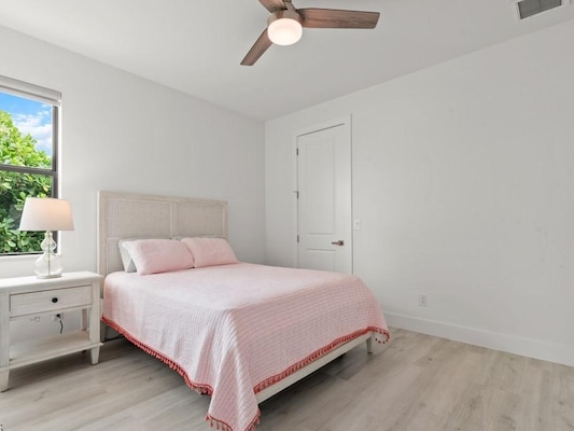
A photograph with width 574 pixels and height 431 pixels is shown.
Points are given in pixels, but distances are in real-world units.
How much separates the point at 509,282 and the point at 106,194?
3689 millimetres

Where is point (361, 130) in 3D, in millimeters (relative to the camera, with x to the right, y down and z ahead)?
(861, -989, 3813)

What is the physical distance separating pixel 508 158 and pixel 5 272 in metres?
4.23

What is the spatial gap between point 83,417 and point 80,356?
3.35 ft

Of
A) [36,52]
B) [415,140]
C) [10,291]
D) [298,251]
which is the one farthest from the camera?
[298,251]

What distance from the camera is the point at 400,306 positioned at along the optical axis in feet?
11.5

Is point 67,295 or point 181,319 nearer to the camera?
point 181,319

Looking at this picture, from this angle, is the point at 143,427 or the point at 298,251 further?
the point at 298,251

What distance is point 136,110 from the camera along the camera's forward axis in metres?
3.31

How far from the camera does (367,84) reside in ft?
12.0

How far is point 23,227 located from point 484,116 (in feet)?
12.6

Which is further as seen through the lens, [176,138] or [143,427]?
[176,138]

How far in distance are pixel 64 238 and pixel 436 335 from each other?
356 centimetres

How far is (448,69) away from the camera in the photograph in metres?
3.18

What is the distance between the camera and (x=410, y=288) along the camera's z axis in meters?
3.41

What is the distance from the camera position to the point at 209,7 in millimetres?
2286

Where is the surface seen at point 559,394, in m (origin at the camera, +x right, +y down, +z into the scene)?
(1.70, 1.12, 2.13)

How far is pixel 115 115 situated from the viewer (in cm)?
314

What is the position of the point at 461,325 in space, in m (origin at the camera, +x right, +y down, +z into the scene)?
(1.60, 1.02, 3.08)

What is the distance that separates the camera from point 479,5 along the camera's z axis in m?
2.37

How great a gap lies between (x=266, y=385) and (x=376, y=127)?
9.68 feet

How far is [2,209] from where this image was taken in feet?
8.40

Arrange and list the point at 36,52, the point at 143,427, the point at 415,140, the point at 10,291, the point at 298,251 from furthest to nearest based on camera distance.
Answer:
the point at 298,251
the point at 415,140
the point at 36,52
the point at 10,291
the point at 143,427
